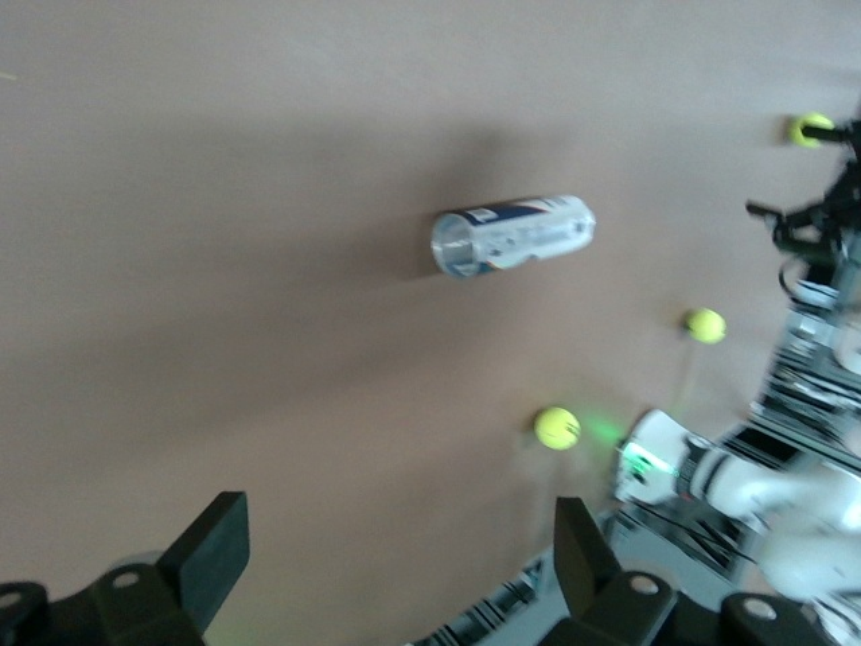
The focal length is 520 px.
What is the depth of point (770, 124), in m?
1.04
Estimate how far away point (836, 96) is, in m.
1.19
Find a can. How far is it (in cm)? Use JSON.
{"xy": [511, 234], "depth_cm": 59.1}
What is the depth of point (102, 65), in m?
0.37
